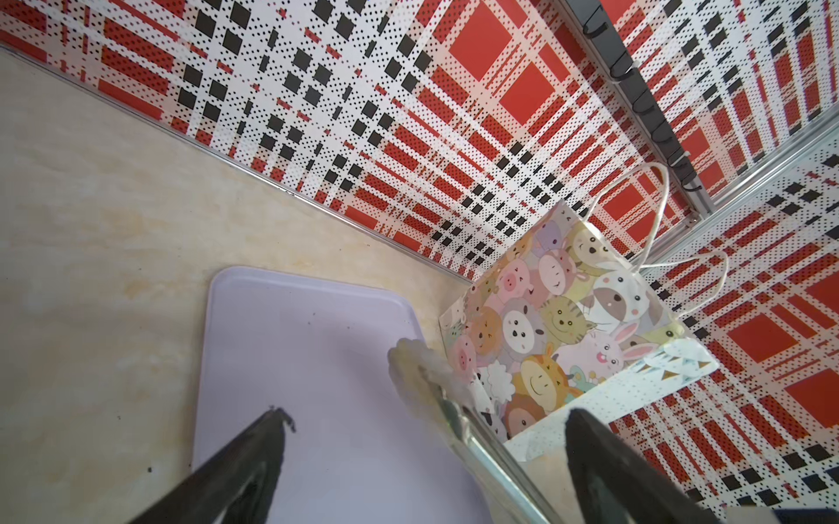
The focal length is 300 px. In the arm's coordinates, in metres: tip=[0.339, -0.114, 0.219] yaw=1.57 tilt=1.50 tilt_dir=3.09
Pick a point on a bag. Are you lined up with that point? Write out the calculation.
Bag: at (563, 335)
Going straight down, the gripper lands: below the picture
Offset right in the picture ≈ 0.212 m
Offset up in the picture ≈ 0.182 m
Picture right, in the arm's axes = (cos(yaw), sin(yaw)) = (cos(1.57), sin(1.57)) = (0.001, 1.000)
Picture up, in the arm's axes = (-sin(yaw), cos(yaw)) = (-1.000, 0.001)
Move = offset right × picture right + offset up × picture up = 0.212 × (0.001, 1.000) + 0.182 × (-1.000, 0.001) = (-0.182, 0.212) m
New position = tip + move = (0.339, -0.114) + (-0.182, 0.212) = (0.157, 0.098) m
Length of the move = √((-0.182)² + 0.212²) = 0.279 m
Lined up (within 0.02 m)? 0.279 ≥ 0.02, so no
